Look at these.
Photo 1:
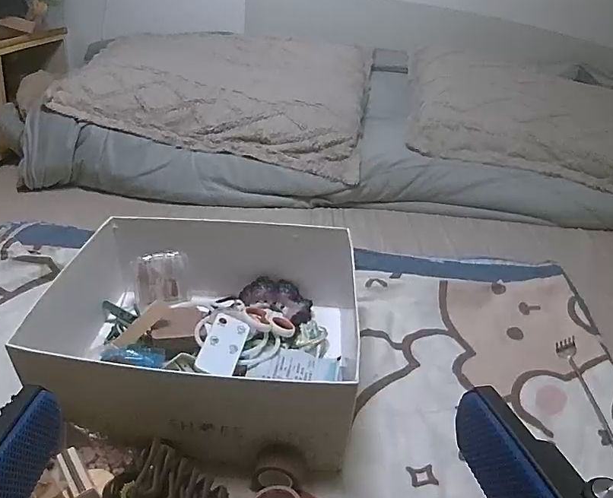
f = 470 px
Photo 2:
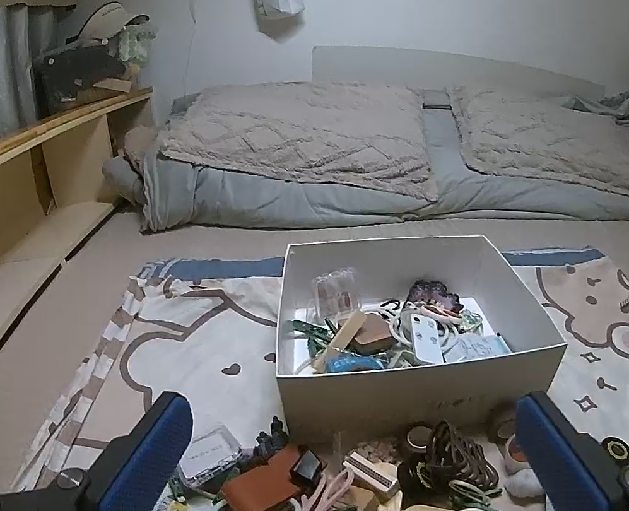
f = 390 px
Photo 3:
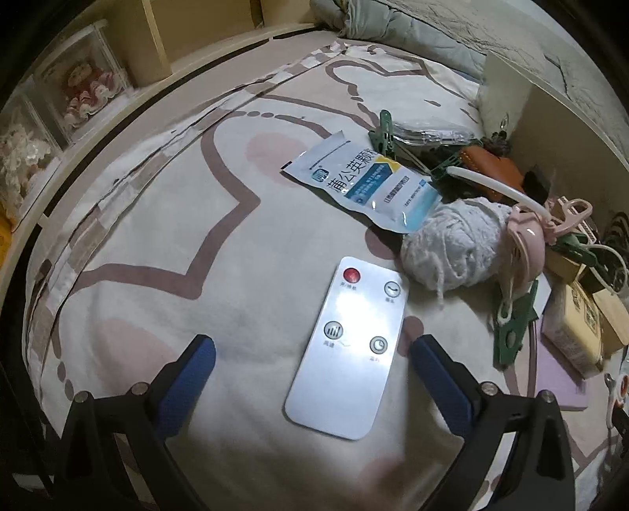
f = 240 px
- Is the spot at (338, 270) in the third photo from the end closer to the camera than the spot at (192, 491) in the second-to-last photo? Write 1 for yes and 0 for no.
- 0
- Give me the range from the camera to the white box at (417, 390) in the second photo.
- approximately 340 mm
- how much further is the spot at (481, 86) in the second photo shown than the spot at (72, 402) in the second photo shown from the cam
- approximately 665 mm
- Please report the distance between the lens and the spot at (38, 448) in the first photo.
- approximately 88 mm
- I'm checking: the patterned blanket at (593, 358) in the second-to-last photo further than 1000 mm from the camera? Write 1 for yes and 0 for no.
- 0
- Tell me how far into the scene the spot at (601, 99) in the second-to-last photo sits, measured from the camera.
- approximately 1112 mm
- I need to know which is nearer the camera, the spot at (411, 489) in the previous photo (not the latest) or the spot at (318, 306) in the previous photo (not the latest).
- the spot at (411, 489) in the previous photo (not the latest)
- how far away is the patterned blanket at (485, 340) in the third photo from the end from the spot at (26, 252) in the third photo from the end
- approximately 663 mm
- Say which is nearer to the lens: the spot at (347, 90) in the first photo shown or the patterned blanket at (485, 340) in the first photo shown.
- the patterned blanket at (485, 340) in the first photo shown
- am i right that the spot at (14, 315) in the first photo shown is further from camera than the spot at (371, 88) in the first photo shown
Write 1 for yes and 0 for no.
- 0
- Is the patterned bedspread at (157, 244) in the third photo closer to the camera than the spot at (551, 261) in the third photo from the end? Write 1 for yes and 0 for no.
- 1
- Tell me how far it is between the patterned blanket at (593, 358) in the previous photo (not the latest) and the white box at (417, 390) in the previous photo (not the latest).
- approximately 322 mm
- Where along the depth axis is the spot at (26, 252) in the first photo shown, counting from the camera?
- approximately 625 mm
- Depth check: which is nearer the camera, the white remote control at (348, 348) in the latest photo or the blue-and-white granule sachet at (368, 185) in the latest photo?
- the white remote control
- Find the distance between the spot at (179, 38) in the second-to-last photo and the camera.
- approximately 1072 mm
